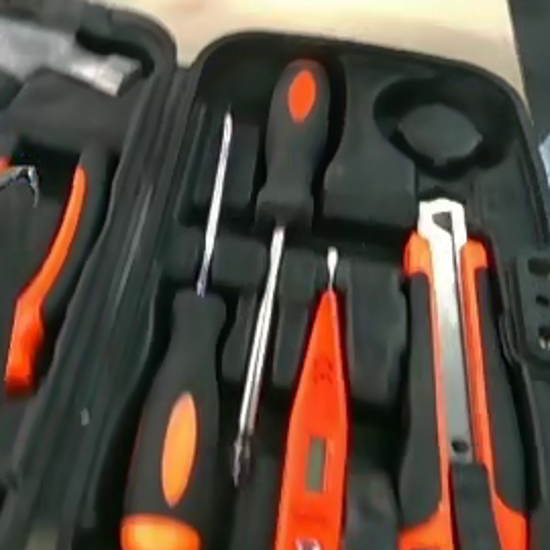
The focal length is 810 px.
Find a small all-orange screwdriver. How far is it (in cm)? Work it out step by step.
Pixel: (312, 498)
Edge pixels: (288, 435), (347, 440)
Size in pixels = √((347 − 288)² + (440 − 435)²) = 59 px
Actual size ≈ 1.7 cm
Depth = focal length × actual size / size in pixels = 810 × 1.7 / 59 = 23.3 cm
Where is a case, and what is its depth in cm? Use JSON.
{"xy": [426, 127], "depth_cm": 33.3}
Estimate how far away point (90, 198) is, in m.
0.282
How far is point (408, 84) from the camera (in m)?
0.347
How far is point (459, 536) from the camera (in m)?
0.216
